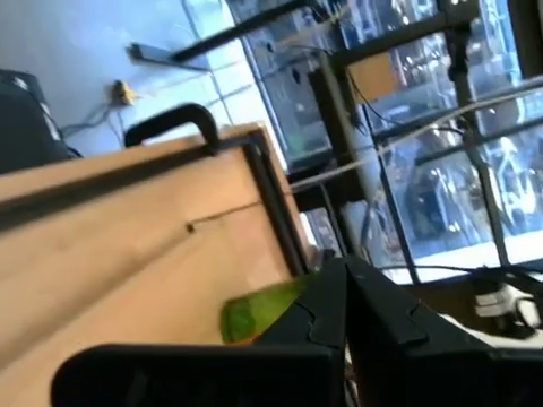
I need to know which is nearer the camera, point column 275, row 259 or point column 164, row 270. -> That would be point column 164, row 270.
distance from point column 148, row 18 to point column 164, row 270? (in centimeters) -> I get 216.2 cm.
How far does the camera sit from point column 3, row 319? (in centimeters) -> Depth: 24.7 cm.
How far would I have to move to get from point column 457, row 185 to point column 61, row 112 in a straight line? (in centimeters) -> Around 310.2 cm, point to point.
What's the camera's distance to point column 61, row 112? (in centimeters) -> 140.0 cm from the camera.
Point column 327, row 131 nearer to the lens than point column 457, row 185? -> yes
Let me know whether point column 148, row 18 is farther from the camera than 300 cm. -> no
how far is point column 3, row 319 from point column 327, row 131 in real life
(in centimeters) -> Looks like 90.3 cm.
